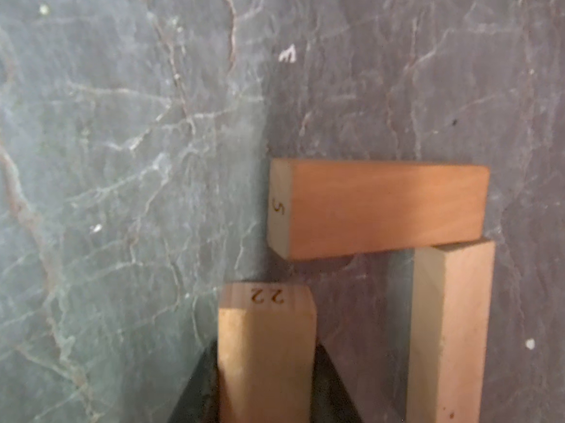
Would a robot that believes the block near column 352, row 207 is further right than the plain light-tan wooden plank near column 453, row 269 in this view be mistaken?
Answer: yes
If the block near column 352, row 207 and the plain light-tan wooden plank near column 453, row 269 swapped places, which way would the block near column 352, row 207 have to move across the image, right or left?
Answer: right
